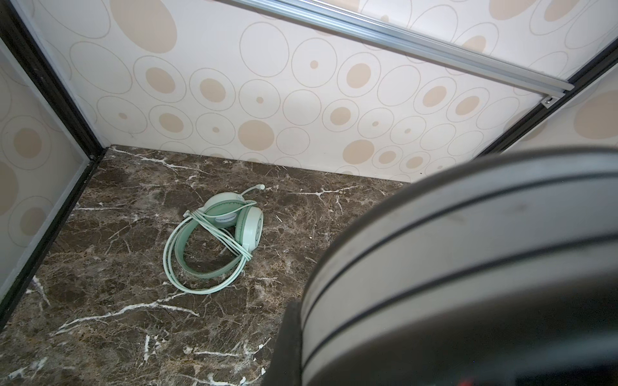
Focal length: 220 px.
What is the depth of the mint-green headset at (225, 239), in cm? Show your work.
True size: about 19.1 cm
Opposite edges: (185, 213), (251, 257)
Size in the image = sqrt((251 - 185)^2 + (257 - 213)^2) = 79 px
Distance = focal length * true size / size in the image = 220 * 19.1 / 79 = 53.2 cm
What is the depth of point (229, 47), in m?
0.452
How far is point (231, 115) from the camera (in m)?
0.581
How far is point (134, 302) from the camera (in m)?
0.433
